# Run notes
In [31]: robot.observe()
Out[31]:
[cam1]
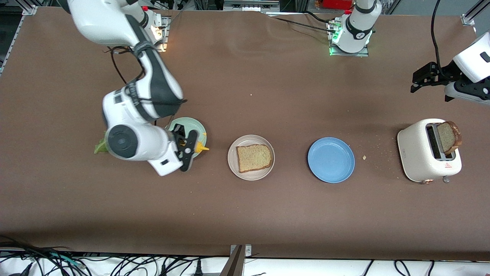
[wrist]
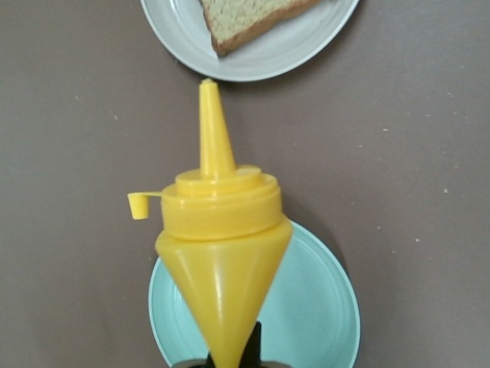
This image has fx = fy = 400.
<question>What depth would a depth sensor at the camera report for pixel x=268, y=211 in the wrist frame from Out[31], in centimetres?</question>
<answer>12.1 centimeters.</answer>
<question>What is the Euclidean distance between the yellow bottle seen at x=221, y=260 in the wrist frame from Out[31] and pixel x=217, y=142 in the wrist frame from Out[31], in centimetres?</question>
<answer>3.7 centimeters.</answer>
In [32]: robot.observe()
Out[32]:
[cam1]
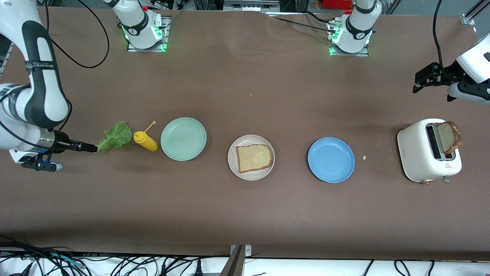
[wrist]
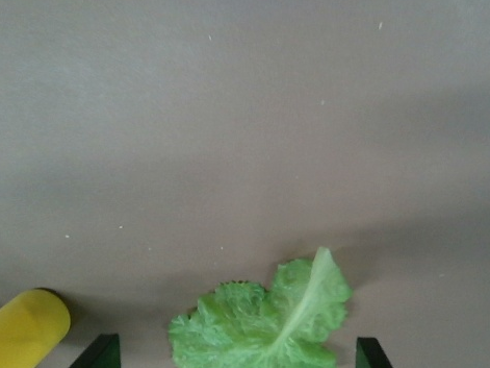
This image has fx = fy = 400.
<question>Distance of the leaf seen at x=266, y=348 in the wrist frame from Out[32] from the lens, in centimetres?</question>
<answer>27.7 centimeters.</answer>
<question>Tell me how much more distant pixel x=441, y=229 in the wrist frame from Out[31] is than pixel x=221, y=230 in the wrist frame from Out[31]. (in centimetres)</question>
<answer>20.2 centimeters.</answer>
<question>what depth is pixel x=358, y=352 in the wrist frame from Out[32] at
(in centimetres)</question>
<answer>13.7 centimeters.</answer>
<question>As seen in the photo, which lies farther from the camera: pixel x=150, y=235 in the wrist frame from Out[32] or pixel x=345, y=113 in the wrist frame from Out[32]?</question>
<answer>Pixel x=150, y=235 in the wrist frame from Out[32].</answer>
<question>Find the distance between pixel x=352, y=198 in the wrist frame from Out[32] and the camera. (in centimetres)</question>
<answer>26.4 centimeters.</answer>
